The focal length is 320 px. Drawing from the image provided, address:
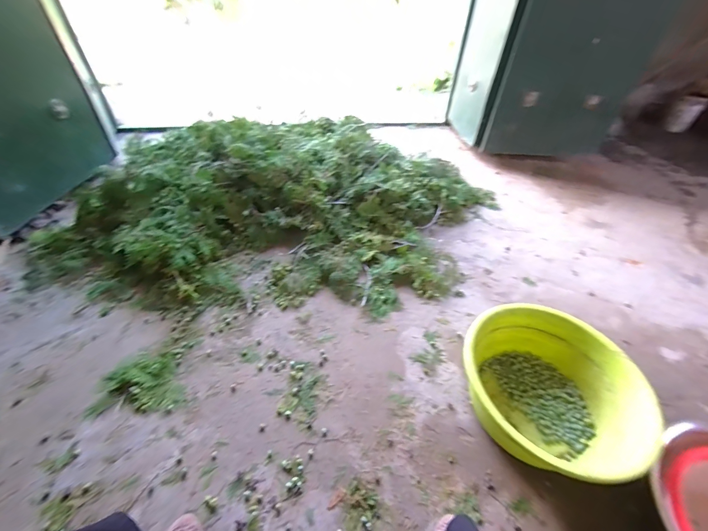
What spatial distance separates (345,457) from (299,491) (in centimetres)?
13.2

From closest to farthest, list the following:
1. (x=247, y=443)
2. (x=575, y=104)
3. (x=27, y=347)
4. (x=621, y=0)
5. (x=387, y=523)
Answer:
(x=387, y=523) → (x=247, y=443) → (x=27, y=347) → (x=621, y=0) → (x=575, y=104)

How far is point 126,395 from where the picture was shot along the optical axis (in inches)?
36.16

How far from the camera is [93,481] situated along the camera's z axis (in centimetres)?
78.1

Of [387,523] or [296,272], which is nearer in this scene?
[387,523]

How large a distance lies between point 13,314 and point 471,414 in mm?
1530

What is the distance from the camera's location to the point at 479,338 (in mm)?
994

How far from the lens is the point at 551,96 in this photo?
1.787 meters

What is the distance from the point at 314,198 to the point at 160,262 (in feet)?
2.101

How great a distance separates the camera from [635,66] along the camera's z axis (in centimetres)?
165.8

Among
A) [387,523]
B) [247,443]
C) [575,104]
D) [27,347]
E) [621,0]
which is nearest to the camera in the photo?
[387,523]

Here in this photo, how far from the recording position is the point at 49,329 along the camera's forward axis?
3.616ft

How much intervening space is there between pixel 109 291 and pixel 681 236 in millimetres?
2522

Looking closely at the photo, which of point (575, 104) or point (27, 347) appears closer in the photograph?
point (27, 347)

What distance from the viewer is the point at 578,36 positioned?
1608mm

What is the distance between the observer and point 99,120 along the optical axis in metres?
1.722

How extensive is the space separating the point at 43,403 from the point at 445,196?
1.629 meters

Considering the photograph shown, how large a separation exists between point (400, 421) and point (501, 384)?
1.096 ft

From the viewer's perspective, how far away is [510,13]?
5.217ft

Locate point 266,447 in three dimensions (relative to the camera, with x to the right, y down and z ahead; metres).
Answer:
(-0.231, 0.478, 0.855)

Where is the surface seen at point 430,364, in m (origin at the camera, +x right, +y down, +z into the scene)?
(0.243, 0.314, 1.029)

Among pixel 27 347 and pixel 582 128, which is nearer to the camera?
pixel 27 347

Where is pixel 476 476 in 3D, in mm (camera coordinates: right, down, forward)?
(309, 532, 820)
